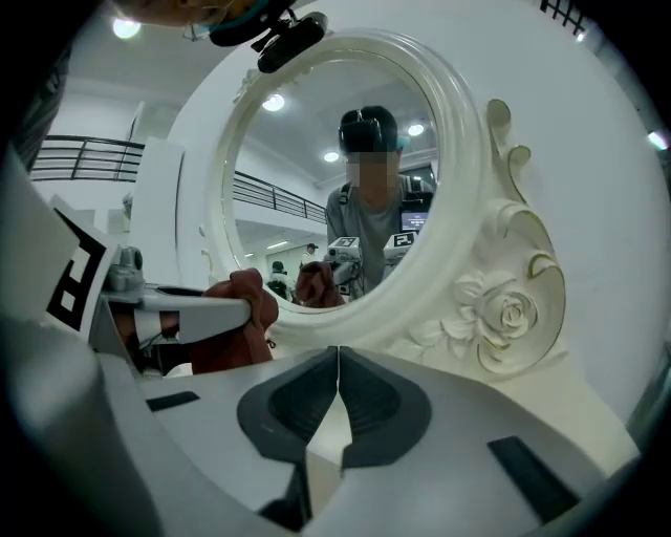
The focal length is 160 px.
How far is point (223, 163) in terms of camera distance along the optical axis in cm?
31.6

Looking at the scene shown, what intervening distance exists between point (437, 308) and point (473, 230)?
3.27 inches

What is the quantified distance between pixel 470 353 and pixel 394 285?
0.378 ft

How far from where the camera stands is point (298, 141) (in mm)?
4285

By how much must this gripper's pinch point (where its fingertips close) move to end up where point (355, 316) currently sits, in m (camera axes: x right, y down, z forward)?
(0.028, -0.002, 0.065)

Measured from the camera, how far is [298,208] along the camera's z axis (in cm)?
550.9

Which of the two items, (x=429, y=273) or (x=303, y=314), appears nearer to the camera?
(x=429, y=273)

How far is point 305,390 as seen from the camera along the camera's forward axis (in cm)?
7.1

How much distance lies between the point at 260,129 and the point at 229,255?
556.6 cm

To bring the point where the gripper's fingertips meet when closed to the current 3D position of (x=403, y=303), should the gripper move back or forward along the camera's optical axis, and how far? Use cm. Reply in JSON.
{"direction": "forward", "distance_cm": 4.1}

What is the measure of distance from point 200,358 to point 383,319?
190 millimetres

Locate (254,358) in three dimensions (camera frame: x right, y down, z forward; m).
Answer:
(-0.089, 0.094, 0.145)

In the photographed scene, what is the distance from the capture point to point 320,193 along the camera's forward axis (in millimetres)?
6567

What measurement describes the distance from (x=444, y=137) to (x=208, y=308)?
29.2 cm

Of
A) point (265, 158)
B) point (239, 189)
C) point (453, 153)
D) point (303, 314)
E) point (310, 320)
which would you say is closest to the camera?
point (453, 153)

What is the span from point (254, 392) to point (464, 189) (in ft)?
0.696

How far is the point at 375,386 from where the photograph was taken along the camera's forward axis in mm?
67

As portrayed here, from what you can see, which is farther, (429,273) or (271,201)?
(271,201)

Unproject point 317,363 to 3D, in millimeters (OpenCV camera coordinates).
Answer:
(-11, 53, 82)

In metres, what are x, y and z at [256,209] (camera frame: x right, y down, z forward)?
(-2.337, -1.764, 4.131)

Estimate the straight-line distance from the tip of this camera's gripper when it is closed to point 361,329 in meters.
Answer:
0.073

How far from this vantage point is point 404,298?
14.7 cm

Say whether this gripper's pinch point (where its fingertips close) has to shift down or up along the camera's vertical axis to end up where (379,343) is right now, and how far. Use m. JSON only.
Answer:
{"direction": "down", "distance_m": 0.031}

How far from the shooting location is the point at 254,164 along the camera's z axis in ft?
12.573

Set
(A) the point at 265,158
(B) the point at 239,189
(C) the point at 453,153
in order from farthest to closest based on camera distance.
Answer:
(A) the point at 265,158, (B) the point at 239,189, (C) the point at 453,153

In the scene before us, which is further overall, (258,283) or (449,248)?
(258,283)

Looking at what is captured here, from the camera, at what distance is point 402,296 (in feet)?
0.484
